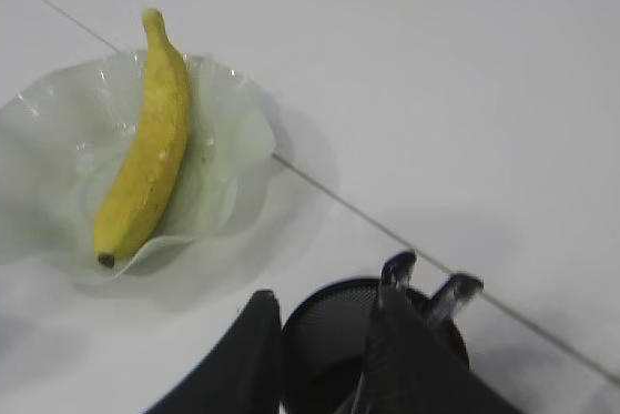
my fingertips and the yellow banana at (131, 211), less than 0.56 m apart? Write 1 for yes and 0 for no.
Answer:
1
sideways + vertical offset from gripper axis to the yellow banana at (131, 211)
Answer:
left 0.124 m, down 0.091 m
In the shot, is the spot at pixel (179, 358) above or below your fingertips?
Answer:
below
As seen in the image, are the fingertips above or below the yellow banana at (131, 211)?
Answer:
below
